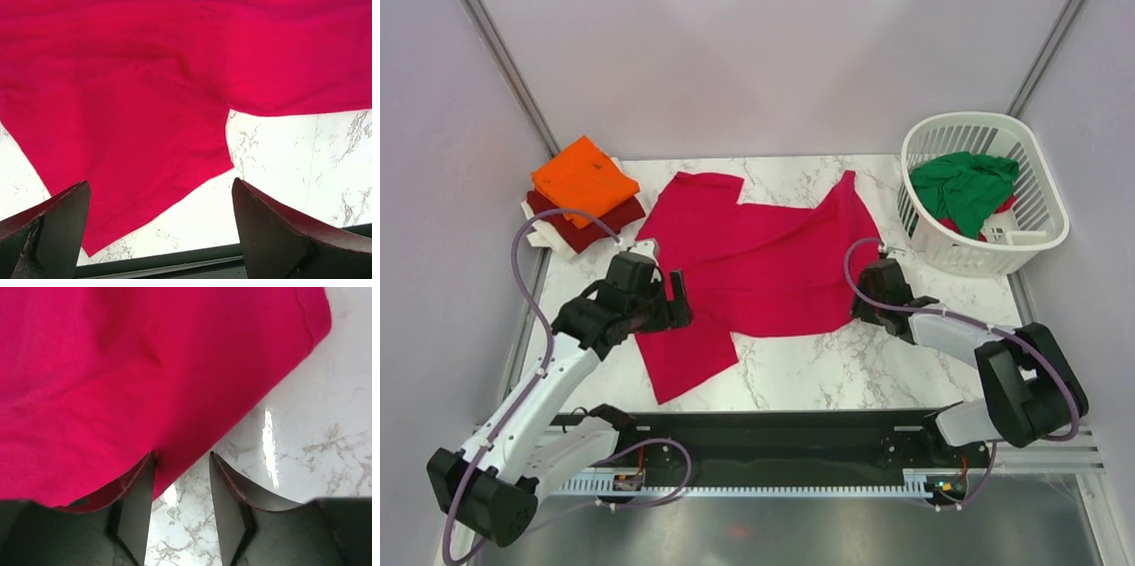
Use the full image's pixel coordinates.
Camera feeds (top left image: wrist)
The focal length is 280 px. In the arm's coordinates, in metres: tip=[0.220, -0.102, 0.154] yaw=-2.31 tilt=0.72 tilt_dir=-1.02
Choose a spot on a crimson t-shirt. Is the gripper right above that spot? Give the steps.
Crimson t-shirt: pixel (145, 87)
Going straight down, the gripper lands at: (127, 145)
Error right in the image ≈ 0.019 m
Error up in the image ≈ 0.058 m
Image right, in the arm's axes = (cos(yaw), sin(yaw)) = (cos(-2.31), sin(-2.31)) = (-0.674, -0.739)
Image up, in the arm's axes = (-sin(yaw), cos(yaw)) = (0.739, -0.674)
Move = error right × image right + error up × image up = 0.019 × (-0.674, -0.739) + 0.058 × (0.739, -0.674) = (0.030, -0.053) m
New position = tip + move = (0.220, -0.102) + (0.030, -0.053) = (0.250, -0.155) m
Length of the move = √(0.030² + (-0.053)²) = 0.061 m
Lined up (within 0.02 m)? 0.061 ≥ 0.02, so no
